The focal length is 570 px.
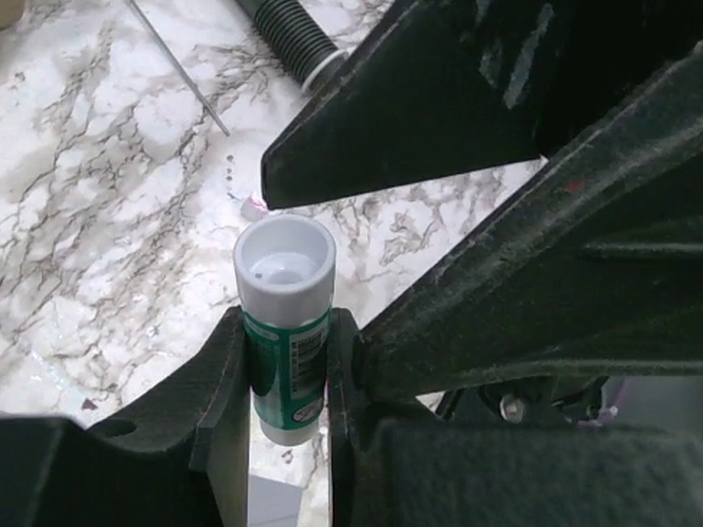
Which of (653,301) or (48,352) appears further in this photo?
(48,352)

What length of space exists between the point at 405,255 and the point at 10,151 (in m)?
0.338

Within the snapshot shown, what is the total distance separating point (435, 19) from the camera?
0.385 feet

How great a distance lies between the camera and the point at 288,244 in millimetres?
112

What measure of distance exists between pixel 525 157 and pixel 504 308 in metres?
0.086

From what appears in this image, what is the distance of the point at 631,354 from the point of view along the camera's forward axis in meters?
0.093

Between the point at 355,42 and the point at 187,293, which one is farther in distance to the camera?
the point at 355,42

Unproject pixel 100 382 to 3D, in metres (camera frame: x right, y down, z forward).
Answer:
(-0.160, 0.076, 0.352)

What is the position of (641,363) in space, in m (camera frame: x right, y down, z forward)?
(0.047, 0.016, 0.094)

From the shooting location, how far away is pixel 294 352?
0.115m

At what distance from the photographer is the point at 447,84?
128mm

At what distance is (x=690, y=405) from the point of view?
691 millimetres

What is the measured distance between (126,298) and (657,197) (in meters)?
0.364

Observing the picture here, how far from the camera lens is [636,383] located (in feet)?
2.133

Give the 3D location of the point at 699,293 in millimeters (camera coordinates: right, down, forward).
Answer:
(55, 5, 92)

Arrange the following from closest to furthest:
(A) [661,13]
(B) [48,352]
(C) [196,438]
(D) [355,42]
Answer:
(C) [196,438] → (A) [661,13] → (B) [48,352] → (D) [355,42]

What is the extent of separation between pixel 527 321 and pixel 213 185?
399 mm

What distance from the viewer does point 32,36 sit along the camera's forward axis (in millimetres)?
412

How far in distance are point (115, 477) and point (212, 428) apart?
0.037 meters

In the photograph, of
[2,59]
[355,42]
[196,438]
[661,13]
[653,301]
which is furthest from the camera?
[355,42]

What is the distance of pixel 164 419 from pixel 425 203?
0.523m

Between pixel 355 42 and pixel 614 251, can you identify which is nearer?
pixel 614 251

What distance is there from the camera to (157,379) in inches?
14.65
